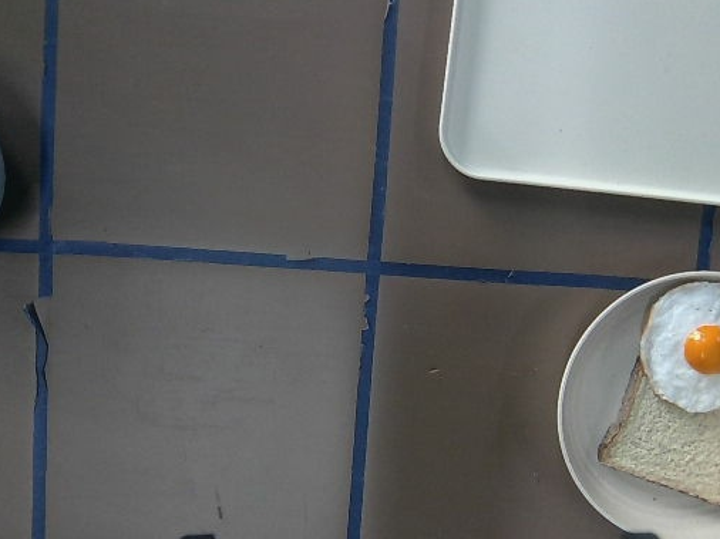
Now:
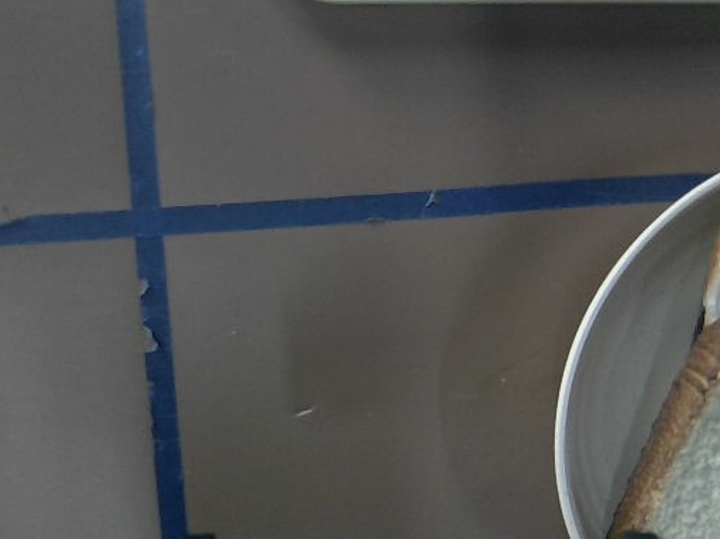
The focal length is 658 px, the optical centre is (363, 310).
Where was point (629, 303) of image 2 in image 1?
[605, 337]
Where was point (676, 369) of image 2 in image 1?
[624, 370]
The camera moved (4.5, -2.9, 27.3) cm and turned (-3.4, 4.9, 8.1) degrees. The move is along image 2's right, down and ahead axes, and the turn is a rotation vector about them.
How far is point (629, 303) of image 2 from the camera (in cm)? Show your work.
Match in image 1: (605, 337)
Lens distortion: small
With the camera's turn undone = (605, 337) rotated by (3.4, -4.9, -8.1) degrees = (542, 268)
Disparity in x = 542 - 629 = -87 px
Pixels from centre = 542 - 363 = 179 px
Depth = (focal length × move right - pixels from centre × move ahead) / disparity = (658 × 4.5 - 179 × 27.3) / (-87) = (2961 - 4886.7) / (-87) = -1925.7 / (-87) = 22.1 cm
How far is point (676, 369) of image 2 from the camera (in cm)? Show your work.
Match in image 1: (624, 370)
Lens distortion: small
With the camera's turn undone = (624, 370) rotated by (3.4, -4.9, -8.1) degrees = (563, 297)
Disparity in x = 563 - 676 = -113 px
Pixels from centre = 563 - 363 = 200 px
Depth = (focal length × move right - pixels from centre × move ahead) / disparity = (658 × 4.5 - 200 × 27.3) / (-113) = (2961 - 5460) / (-113) = -2499 / (-113) = 22.1 cm
